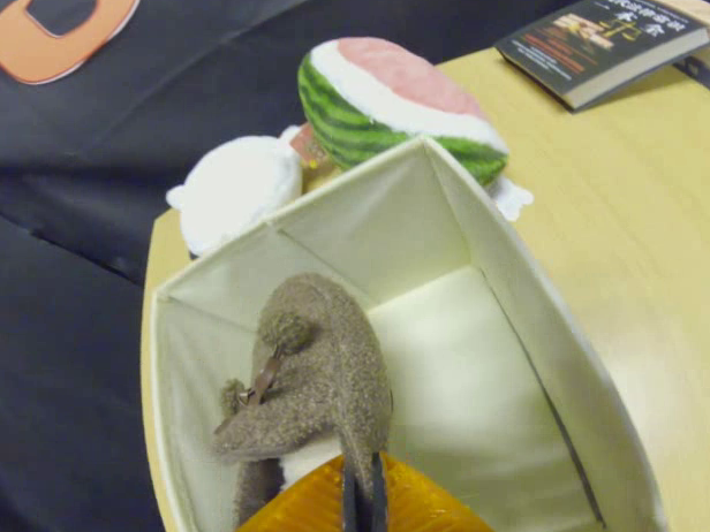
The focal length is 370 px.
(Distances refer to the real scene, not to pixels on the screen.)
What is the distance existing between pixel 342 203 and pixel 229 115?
0.513 meters

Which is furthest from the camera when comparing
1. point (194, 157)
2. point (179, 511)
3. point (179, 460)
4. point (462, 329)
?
point (194, 157)

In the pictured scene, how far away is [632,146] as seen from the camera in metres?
0.289

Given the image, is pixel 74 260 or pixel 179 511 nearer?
pixel 179 511

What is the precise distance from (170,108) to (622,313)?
711 mm

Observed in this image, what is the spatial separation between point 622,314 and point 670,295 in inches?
1.92

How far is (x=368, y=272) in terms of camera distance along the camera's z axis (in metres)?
0.265

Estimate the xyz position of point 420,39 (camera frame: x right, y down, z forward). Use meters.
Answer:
(0.104, -0.461, 0.526)

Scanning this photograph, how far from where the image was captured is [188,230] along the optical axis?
1.199ft

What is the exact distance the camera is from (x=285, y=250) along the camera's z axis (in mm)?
223

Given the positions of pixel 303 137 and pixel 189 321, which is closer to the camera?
pixel 189 321

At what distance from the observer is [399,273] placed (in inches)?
10.90

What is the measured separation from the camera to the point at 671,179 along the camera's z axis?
25.2 centimetres

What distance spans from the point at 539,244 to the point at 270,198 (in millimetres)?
254

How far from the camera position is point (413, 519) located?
0.266 ft

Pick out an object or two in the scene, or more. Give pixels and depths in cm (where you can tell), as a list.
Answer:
- light wooden tabletop [703,310]
- brown felt-like shoe [311,379]
- open cream fabric storage box [553,333]
- white plush toy [238,190]: 35.2 cm
- dark-covered book [599,45]
- watermelon-slice plush [392,101]: 27.1 cm

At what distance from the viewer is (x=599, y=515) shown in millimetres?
146

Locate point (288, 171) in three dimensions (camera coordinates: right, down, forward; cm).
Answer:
(-7.0, -11.5, 37.5)
